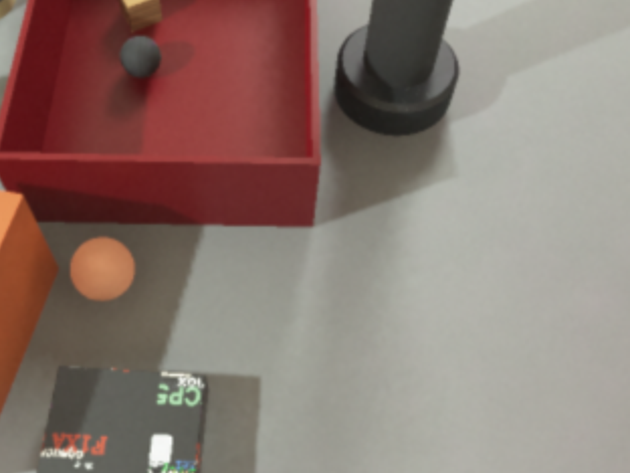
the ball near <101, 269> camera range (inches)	17.9
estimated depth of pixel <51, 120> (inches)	21.6
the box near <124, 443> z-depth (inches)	16.3
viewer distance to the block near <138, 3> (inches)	22.7
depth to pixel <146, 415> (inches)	16.6
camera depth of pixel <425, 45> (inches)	20.0
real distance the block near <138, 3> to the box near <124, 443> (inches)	13.3
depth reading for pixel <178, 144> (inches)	21.5
